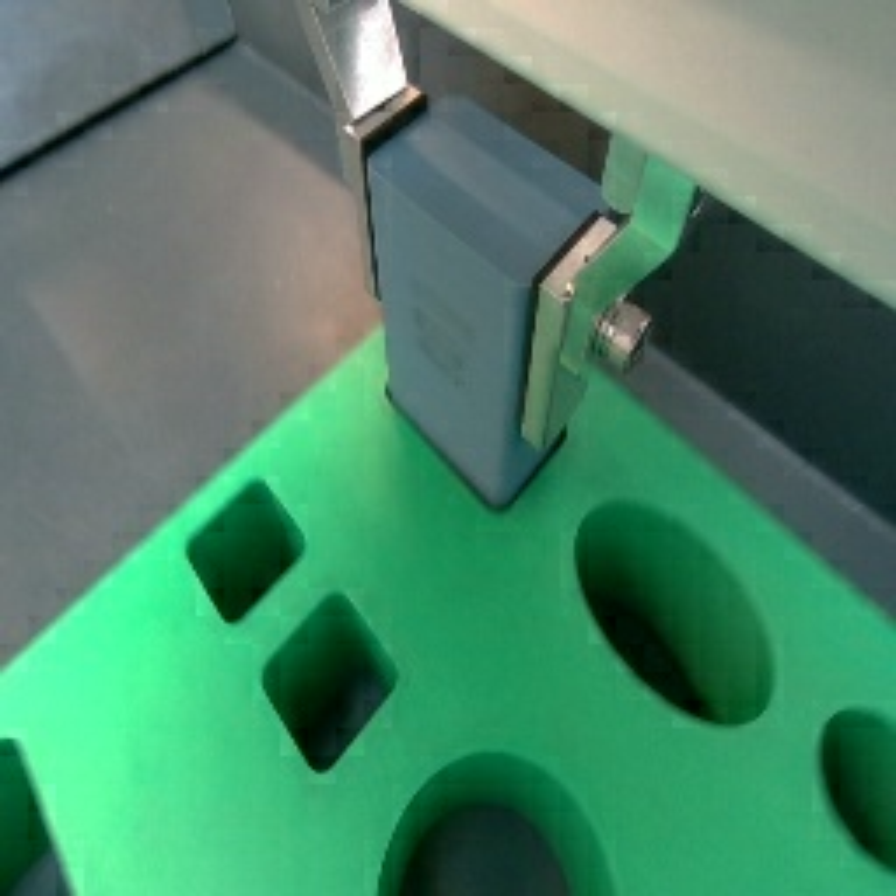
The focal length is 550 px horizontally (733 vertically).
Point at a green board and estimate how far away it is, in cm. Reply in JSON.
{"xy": [334, 649], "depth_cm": 16.2}
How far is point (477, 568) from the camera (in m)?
0.148
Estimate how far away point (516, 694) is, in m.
0.133
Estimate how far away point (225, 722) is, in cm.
13.1
